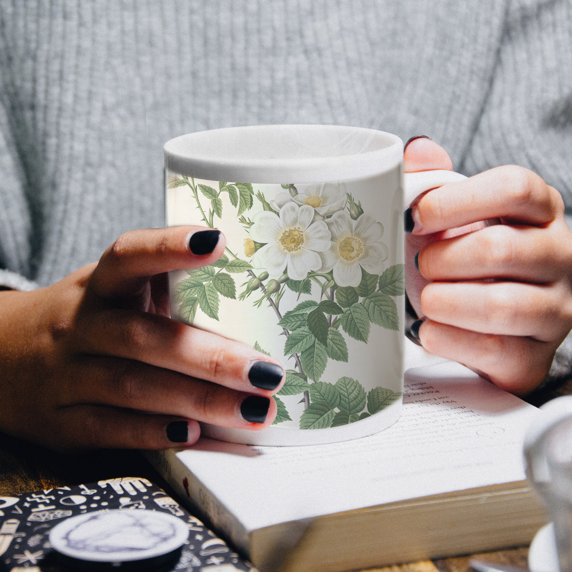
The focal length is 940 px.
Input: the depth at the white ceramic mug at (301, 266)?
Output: 0.307 m.
